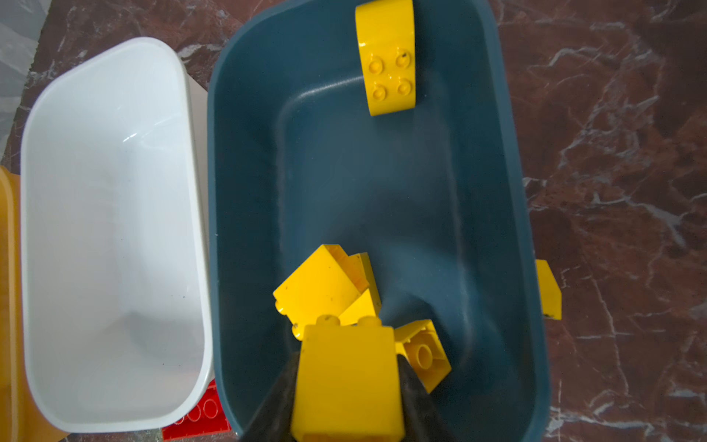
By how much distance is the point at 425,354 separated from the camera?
0.158m

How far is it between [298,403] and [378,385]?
24 mm

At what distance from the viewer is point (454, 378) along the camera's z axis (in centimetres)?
16.1

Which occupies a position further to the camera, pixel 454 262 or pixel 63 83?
pixel 63 83

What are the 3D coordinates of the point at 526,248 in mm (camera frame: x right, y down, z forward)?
(79, 10, 107)

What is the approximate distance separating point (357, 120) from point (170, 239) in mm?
200

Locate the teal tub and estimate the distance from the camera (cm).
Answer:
[382,192], 18.9 cm

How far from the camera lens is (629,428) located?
14.6 centimetres

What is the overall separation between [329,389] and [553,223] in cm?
17.3

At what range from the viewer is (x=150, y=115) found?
9.45 inches

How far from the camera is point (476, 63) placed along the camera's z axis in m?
0.131

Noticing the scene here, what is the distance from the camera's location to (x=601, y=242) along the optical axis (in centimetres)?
15.6

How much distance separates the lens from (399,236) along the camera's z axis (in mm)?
183

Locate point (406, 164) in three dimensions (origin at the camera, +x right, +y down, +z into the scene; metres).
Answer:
(0.046, -0.041, 0.186)

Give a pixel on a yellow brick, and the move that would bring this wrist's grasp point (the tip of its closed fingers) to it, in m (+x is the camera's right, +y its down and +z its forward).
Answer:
(346,382), offset (0.002, -0.005, -0.019)

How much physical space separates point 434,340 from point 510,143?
11.8 cm

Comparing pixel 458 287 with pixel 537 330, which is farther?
pixel 458 287

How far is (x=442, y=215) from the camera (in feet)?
0.578
